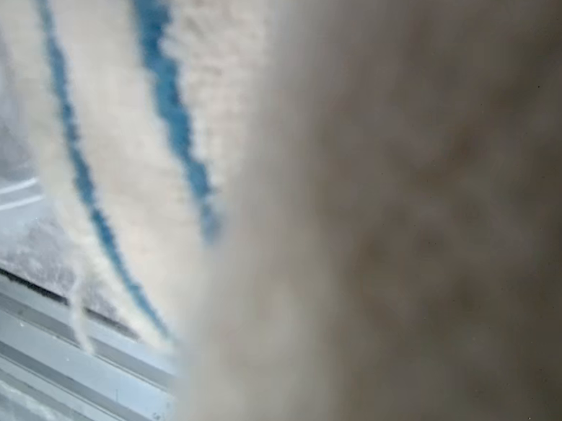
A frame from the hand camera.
point (80, 337) depth estimate:
30 centimetres
point (88, 418) observed depth:
32 centimetres
greater camera distance (point (55, 299), point (194, 86)):
Point (55, 299)
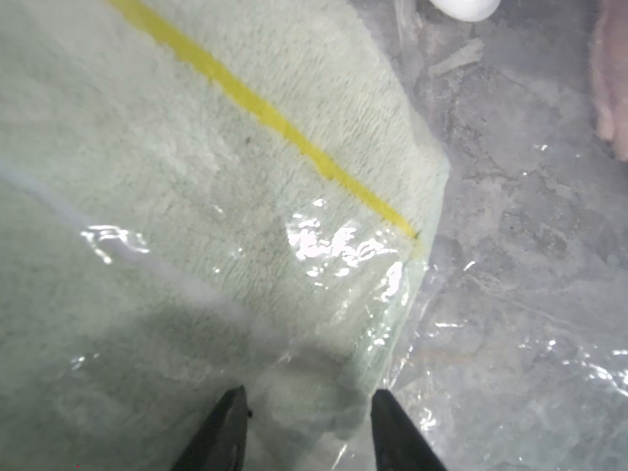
point (369, 321) depth estimate:
12 centimetres
point (503, 202) observed depth:
16 centimetres
greater camera distance (point (561, 310), point (565, 75)):
Point (565, 75)
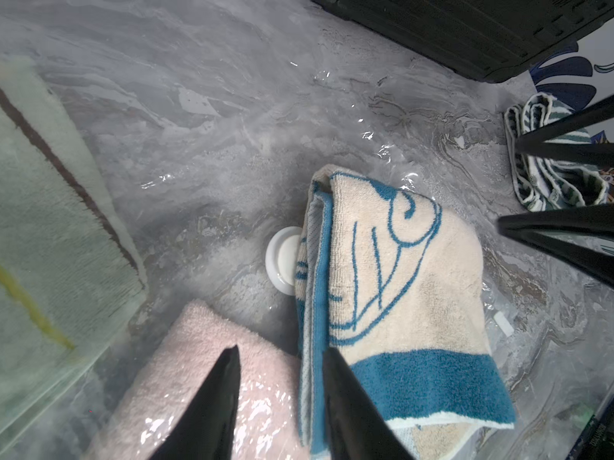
point (322, 21) depth estimate:
29 centimetres
point (10, 80) observed depth:
15 centimetres
